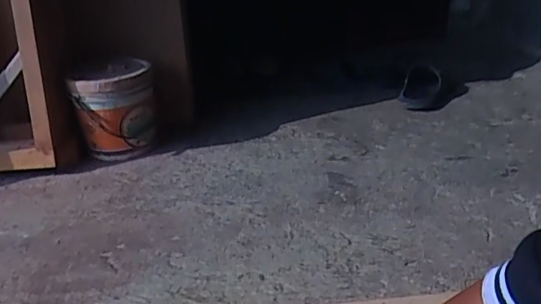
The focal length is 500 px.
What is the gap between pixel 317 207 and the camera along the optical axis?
954 mm

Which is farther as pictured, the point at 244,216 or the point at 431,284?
the point at 244,216

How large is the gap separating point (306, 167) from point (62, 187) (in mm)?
520

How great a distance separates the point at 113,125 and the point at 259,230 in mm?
435

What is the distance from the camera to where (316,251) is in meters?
0.833

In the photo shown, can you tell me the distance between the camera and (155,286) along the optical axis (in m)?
0.774

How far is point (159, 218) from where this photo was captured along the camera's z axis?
93.4 centimetres

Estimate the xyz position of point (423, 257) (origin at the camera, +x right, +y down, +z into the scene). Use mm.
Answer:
(248, 170, 814)

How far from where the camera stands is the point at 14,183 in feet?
3.538

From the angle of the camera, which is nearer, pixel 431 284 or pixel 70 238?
pixel 431 284

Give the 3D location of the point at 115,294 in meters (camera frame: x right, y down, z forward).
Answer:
(-0.233, 0.215, 0.758)

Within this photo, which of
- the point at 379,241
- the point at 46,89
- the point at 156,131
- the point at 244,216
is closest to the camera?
the point at 379,241

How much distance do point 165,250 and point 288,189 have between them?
27.9 cm

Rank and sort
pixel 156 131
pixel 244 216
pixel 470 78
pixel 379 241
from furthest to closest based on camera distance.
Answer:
pixel 470 78 > pixel 156 131 > pixel 244 216 > pixel 379 241

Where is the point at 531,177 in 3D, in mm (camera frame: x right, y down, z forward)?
(527, 52, 1015)

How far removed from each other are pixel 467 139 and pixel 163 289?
0.800 meters

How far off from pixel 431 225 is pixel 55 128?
799 millimetres

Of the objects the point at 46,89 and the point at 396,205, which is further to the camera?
the point at 46,89

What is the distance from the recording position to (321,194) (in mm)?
995

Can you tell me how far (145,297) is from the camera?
752 mm

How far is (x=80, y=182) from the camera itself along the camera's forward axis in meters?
1.074

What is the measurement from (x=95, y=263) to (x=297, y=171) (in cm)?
44.4

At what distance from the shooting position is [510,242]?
820 millimetres
